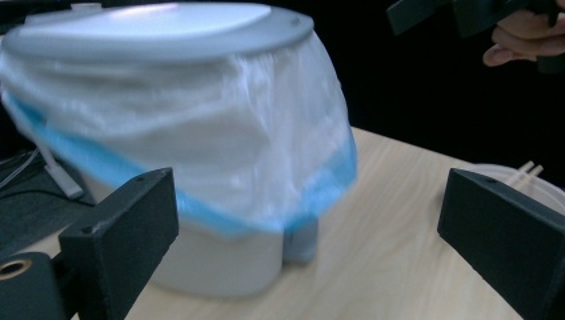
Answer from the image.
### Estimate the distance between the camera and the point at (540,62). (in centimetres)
24.8

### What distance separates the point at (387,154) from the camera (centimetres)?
51.3

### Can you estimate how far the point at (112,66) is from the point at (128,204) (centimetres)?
14.8

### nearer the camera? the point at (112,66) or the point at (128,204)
point at (128,204)

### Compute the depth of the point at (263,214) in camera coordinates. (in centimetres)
20.0

